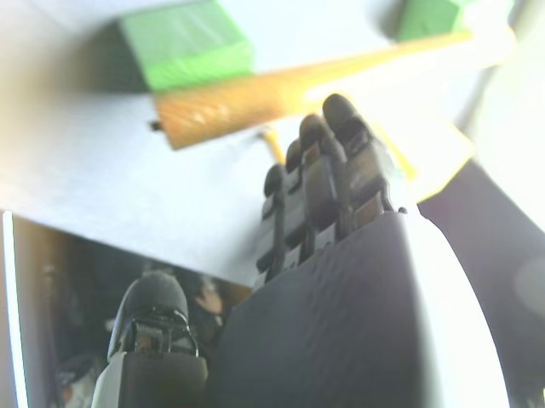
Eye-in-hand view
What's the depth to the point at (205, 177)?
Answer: 33.5 cm
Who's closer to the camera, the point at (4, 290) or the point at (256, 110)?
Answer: the point at (256, 110)
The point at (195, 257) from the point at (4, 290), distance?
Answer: 31.6 cm
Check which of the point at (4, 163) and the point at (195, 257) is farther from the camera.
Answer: the point at (195, 257)
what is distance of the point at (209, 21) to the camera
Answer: 16.9 cm
